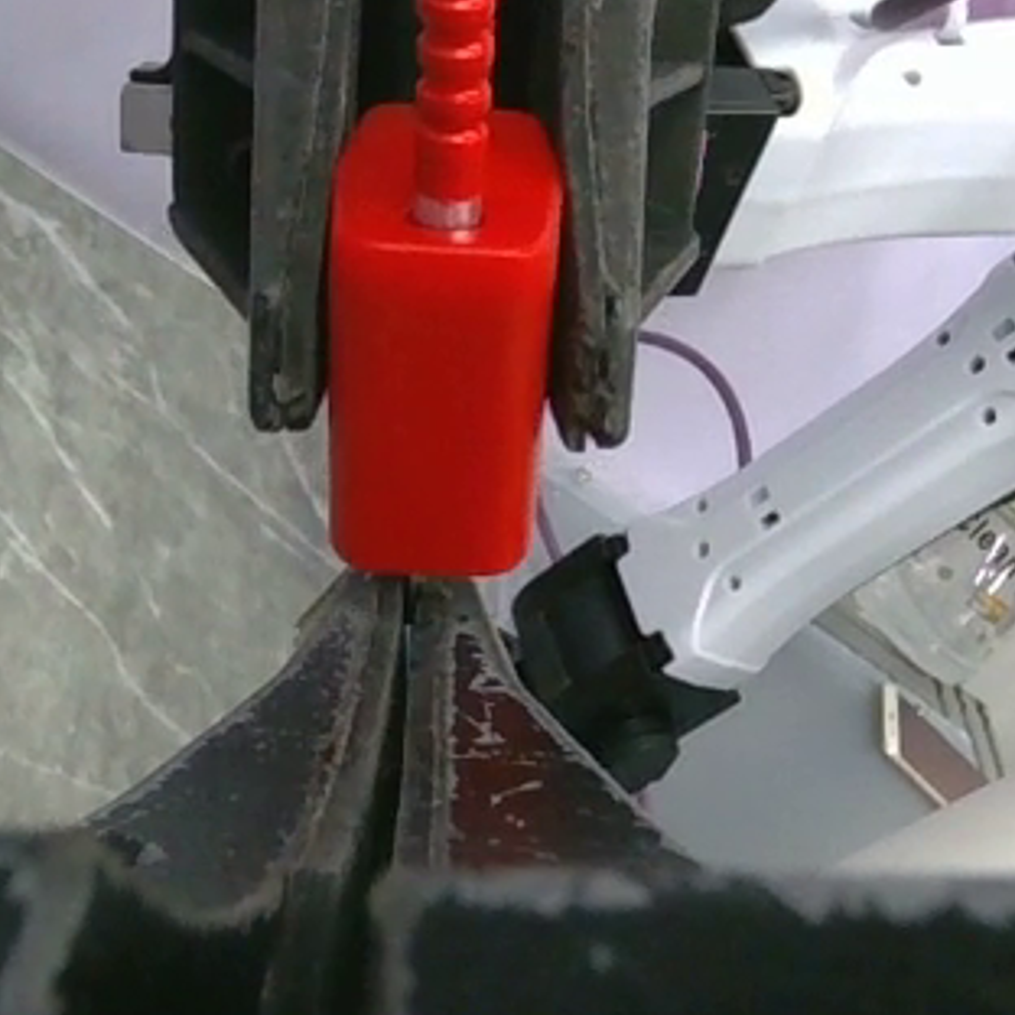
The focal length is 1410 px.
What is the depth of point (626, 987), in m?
0.032
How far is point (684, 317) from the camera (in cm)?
83.7
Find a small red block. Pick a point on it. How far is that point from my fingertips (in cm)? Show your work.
Where the fingertips would meet: pixel (420, 587), depth ~ 14.9 cm
Small red block: pixel (437, 297), depth ~ 10.5 cm
Forward = object depth - fingertip depth = 10.5 - 14.9 = -4.4 cm
Right of the fingertips ~ 0.3 cm
Down from the fingertips ~ -2.7 cm
Total distance = sqrt(forward**2 + right**2 + down**2) = sqrt((-4.4)**2 + 0.3**2 + (-2.7)**2) = 5.2 cm
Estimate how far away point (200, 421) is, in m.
0.674
